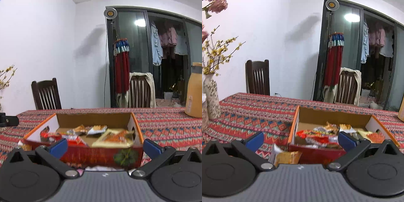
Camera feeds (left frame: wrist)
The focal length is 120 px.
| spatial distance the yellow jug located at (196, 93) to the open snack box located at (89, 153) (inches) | 24.0 |
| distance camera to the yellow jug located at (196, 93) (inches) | 18.3 |
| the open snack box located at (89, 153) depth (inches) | 9.4 |
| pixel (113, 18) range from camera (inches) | 52.4 |
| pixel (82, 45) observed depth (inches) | 73.1 |
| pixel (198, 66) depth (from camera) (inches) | 17.4 |
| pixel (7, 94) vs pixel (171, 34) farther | pixel (171, 34) |
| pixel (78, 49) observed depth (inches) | 74.0 |
